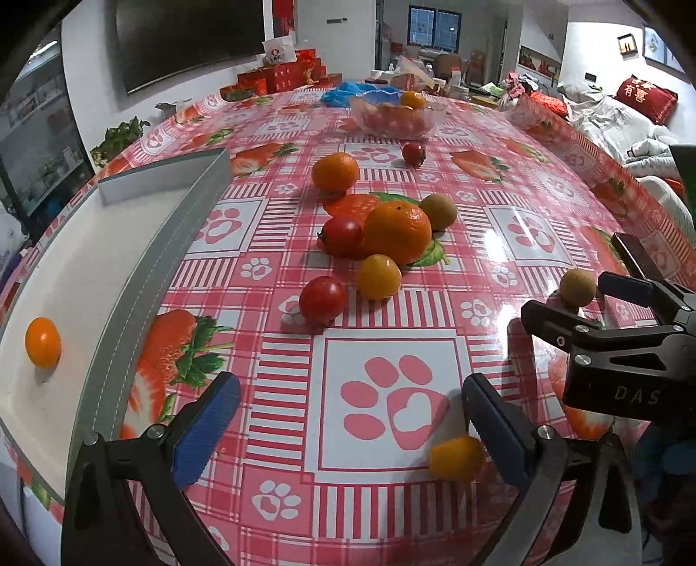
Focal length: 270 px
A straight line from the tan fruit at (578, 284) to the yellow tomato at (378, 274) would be 13.0 cm long.
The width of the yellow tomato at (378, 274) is 2.2 cm.
